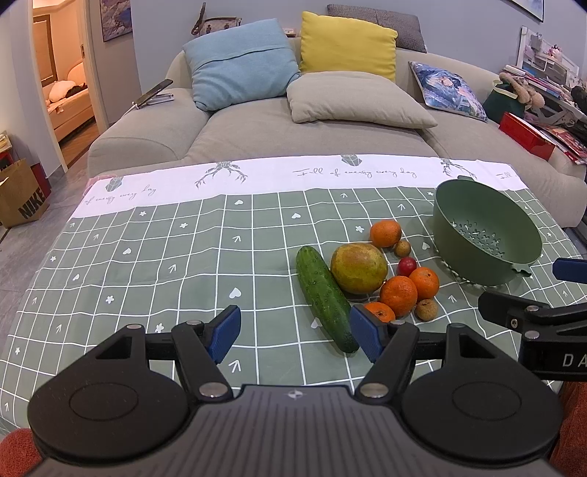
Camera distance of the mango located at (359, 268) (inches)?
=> 12 inches
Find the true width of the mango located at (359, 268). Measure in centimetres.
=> 6 centimetres
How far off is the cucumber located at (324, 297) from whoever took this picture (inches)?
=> 11 inches
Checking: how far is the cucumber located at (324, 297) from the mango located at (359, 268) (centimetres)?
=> 5 centimetres
